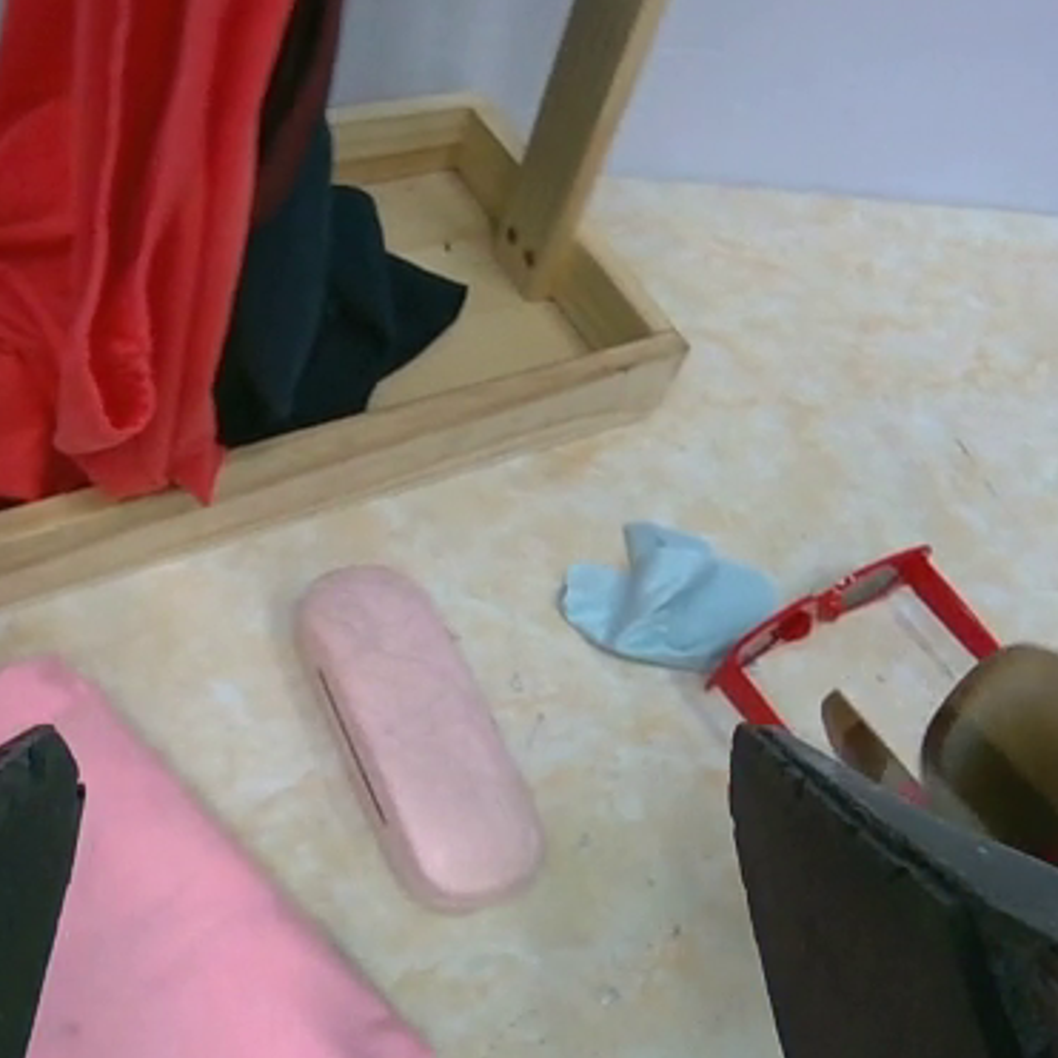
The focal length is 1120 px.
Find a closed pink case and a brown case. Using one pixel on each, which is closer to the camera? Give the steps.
Closed pink case: pixel (414, 740), depth ≈ 45.7 cm
Brown case: pixel (1028, 751), depth ≈ 32.1 cm
Compare the depths: 32.1 < 45.7
Closer: brown case
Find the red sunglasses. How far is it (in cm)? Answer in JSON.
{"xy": [948, 600], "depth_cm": 57.0}
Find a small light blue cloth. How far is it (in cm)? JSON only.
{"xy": [665, 600], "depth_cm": 54.1}
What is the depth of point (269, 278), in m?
0.386
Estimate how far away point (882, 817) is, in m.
0.108
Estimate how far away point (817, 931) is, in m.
0.118
